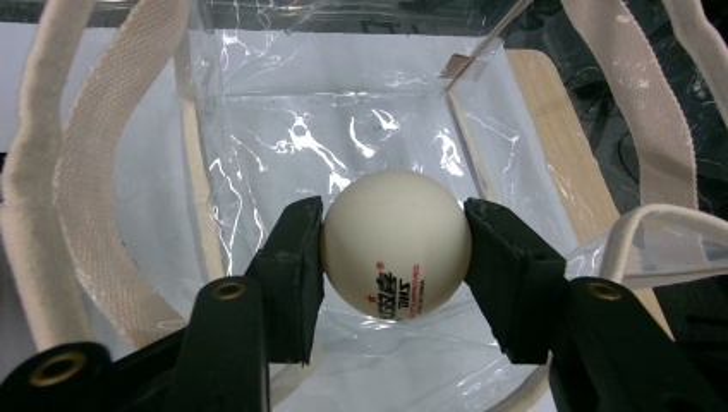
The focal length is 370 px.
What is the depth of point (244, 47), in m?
0.313
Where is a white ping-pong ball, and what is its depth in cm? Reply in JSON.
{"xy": [395, 239], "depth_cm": 8.1}
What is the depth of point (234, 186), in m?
0.279
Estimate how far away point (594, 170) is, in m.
0.430
